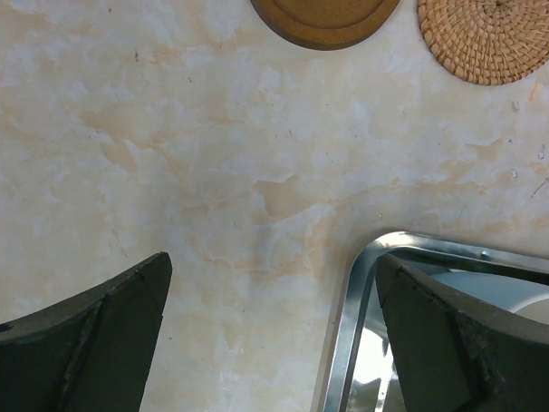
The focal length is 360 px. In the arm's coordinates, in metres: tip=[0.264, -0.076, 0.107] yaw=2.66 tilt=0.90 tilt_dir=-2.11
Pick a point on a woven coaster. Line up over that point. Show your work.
Woven coaster: at (488, 41)
Going straight down, the gripper lands at: (265, 250)
Gap right in the picture ≈ 0.152 m
Gap up in the picture ≈ 0.143 m
Picture right, in the arm's axes = (cos(yaw), sin(yaw)) = (cos(2.66), sin(2.66)) = (-0.886, 0.463)
Picture up, in the arm's axes = (-sin(yaw), cos(yaw)) = (-0.463, -0.886)
Move = gap right × picture right + gap up × picture up = 0.152 × (-0.886, 0.463) + 0.143 × (-0.463, -0.886) = (-0.201, -0.056) m
New position = tip + move = (0.264, -0.076) + (-0.201, -0.056) = (0.063, -0.132) m
Length of the move = √((-0.201)² + (-0.056)²) = 0.209 m
Lined up to begin with (within 0.02 m)? 0.209 ≥ 0.02, so no
